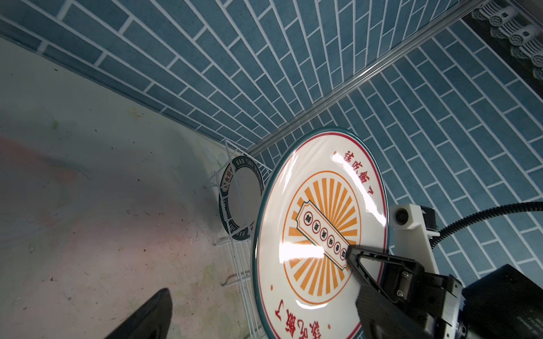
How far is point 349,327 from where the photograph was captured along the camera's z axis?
0.188 m

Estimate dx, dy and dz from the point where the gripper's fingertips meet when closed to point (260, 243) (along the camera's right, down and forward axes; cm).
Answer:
(-0.2, -1.7, 2.5)

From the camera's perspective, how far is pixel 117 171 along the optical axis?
316 mm

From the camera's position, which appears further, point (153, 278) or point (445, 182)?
point (445, 182)

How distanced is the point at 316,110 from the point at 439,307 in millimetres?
696

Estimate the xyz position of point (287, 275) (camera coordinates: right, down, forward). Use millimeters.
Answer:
(18, 63, 144)

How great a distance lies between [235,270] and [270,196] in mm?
338

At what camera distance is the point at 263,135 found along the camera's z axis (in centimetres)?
80.7

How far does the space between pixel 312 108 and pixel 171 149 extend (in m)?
0.554

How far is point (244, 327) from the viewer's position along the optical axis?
1.317ft

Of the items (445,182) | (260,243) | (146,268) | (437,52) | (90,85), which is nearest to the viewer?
(260,243)

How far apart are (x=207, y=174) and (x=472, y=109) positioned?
79.4 centimetres

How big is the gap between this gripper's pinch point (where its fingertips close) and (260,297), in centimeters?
2.8

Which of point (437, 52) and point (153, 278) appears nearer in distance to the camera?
point (153, 278)

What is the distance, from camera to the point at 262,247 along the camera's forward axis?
4.77 inches

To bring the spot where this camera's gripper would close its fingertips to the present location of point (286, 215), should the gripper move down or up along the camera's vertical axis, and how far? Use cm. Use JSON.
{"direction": "up", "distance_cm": 2.9}

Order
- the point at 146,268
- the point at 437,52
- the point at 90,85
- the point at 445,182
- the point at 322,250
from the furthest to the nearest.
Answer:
1. the point at 437,52
2. the point at 445,182
3. the point at 90,85
4. the point at 146,268
5. the point at 322,250

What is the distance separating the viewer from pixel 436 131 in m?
0.595

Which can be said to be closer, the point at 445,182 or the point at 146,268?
the point at 146,268

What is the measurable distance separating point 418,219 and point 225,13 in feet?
1.482

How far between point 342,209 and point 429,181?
58.7 centimetres

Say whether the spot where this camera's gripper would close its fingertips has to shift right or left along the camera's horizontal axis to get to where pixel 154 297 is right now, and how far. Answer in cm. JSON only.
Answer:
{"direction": "left", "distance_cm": 4.8}

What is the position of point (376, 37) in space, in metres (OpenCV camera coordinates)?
(0.337, -0.416, 0.571)

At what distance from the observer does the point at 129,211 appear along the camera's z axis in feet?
0.998

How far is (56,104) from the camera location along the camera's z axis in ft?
0.926

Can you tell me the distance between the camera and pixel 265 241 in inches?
4.92

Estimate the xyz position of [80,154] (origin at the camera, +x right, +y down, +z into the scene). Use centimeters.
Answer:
(-27.0, -4.3, 28.0)
